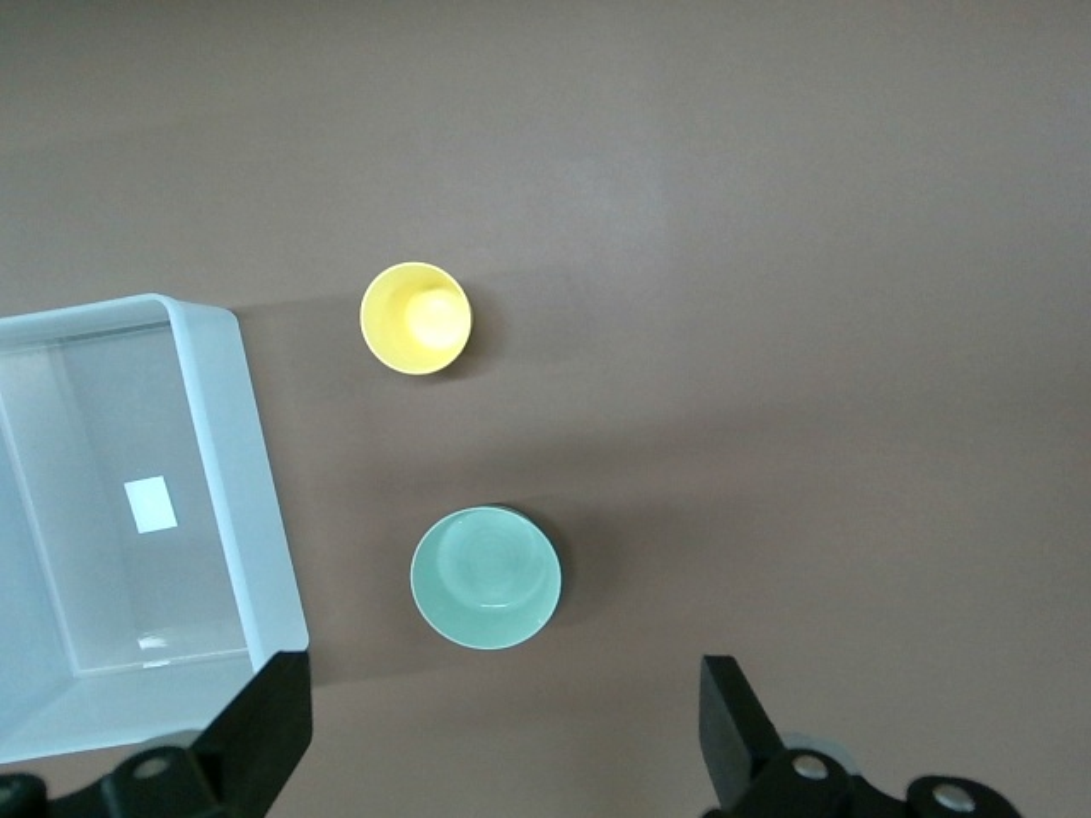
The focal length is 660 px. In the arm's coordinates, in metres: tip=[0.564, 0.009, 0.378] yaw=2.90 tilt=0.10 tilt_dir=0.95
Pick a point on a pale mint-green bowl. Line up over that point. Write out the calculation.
Pale mint-green bowl: pixel (486, 570)
Where the gripper would land: (556, 406)
Gap right in the picture ≈ -0.063 m
Gap up in the picture ≈ -0.141 m
Picture right, in the arm's axes = (cos(yaw), sin(yaw)) = (cos(2.90), sin(2.90)) = (-0.971, 0.239)
Picture up, in the arm's axes = (-sin(yaw), cos(yaw)) = (-0.239, -0.971)
Move = gap right × picture right + gap up × picture up = -0.063 × (-0.971, 0.239) + (-0.141) × (-0.239, -0.971) = (0.095, 0.122) m
Goal = tip + move = (0.564, 0.009) + (0.095, 0.122) = (0.659, 0.131) m
Distance to move = √(0.095² + 0.122²) = 0.155 m
Lined up already (within 0.02 m)? 0.155 ≥ 0.02, so no
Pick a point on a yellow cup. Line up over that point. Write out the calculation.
Yellow cup: pixel (415, 307)
Where the gripper would land: (556, 406)
Gap right in the picture ≈ -0.111 m
Gap up in the picture ≈ 0.083 m
Picture right, in the arm's axes = (cos(yaw), sin(yaw)) = (cos(2.90), sin(2.90)) = (-0.971, 0.239)
Picture up, in the arm's axes = (-sin(yaw), cos(yaw)) = (-0.239, -0.971)
Move = gap right × picture right + gap up × picture up = -0.111 × (-0.971, 0.239) + 0.083 × (-0.239, -0.971) = (0.088, -0.107) m
Goal = tip + move = (0.564, 0.009) + (0.088, -0.107) = (0.652, -0.098) m
Distance to move = √(0.088² + (-0.107)²) = 0.139 m
Lined up already (within 0.02 m)? 0.139 ≥ 0.02, so no
